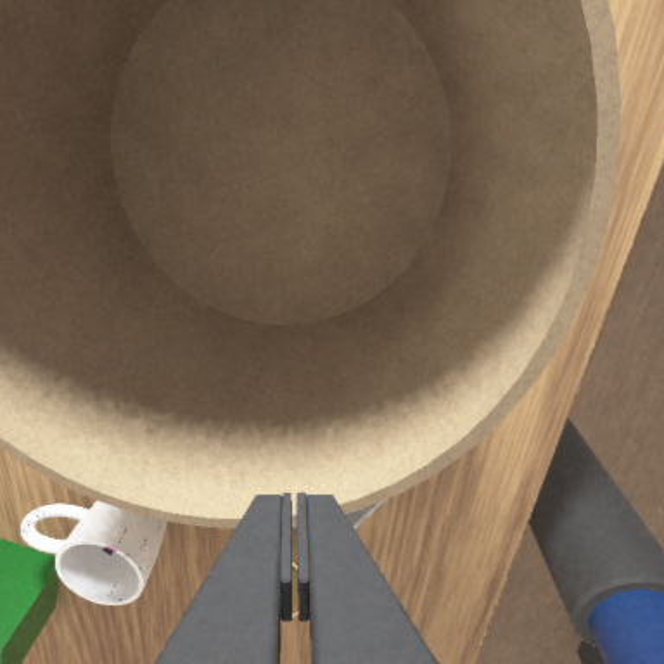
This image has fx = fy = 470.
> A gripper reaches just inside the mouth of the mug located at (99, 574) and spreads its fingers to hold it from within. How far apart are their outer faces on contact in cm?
Around 6.3 cm
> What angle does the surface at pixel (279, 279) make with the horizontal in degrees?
Around 0 deg
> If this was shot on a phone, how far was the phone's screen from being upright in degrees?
Around 66 deg
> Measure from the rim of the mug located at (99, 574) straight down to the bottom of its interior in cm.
Around 5.5 cm
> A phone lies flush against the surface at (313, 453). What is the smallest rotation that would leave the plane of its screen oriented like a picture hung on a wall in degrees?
Around 0 deg
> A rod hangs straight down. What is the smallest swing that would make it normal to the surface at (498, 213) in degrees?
Around 90 deg
